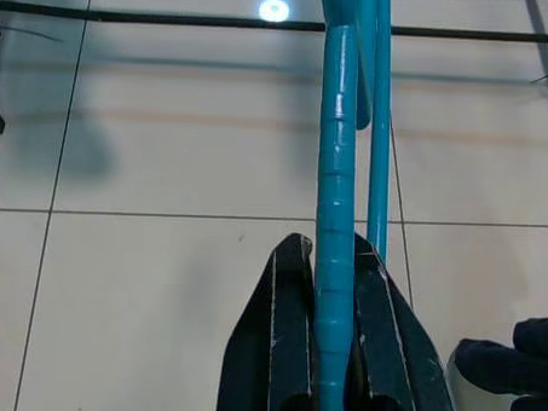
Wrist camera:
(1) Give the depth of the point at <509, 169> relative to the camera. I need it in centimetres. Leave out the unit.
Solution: 87.2
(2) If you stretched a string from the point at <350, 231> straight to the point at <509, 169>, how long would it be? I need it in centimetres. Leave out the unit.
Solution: 90.1
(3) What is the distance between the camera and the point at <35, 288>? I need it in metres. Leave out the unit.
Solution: 0.724
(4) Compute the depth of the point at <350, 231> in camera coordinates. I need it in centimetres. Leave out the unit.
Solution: 7.6
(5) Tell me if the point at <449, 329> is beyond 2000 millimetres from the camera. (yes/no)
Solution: No.
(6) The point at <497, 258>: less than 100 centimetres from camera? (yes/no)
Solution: Yes.
